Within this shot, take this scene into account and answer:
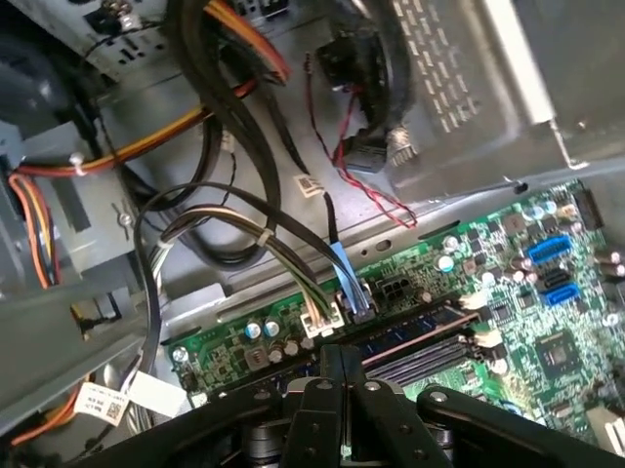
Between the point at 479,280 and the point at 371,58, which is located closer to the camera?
the point at 371,58

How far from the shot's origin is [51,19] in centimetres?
15.3

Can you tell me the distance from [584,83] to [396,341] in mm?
157

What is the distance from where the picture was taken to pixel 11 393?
0.363 feet

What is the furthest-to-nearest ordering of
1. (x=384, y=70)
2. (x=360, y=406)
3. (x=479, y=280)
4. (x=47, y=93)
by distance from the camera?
1. (x=479, y=280)
2. (x=47, y=93)
3. (x=384, y=70)
4. (x=360, y=406)

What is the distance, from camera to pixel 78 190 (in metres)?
0.160

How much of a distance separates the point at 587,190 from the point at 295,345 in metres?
0.174

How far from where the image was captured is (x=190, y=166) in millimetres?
215

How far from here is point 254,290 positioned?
0.216m

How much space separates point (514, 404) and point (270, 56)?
218mm

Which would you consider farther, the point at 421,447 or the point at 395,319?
the point at 395,319

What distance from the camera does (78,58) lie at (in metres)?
0.171

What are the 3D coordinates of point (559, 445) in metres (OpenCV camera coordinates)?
(0.053, 0.045, 0.082)

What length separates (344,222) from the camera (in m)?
0.219

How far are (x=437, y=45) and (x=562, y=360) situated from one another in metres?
0.189

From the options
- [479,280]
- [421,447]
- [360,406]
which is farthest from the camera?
[479,280]

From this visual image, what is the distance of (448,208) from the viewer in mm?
218

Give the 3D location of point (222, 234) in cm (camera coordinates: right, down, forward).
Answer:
(-5.1, -0.2, 21.8)

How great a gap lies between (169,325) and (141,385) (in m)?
0.041

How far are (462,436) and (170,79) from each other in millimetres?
217

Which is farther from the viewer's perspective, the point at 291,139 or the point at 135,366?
the point at 291,139

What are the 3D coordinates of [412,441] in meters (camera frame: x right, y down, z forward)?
(0.021, 0.043, 0.082)

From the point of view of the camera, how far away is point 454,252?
20.7cm
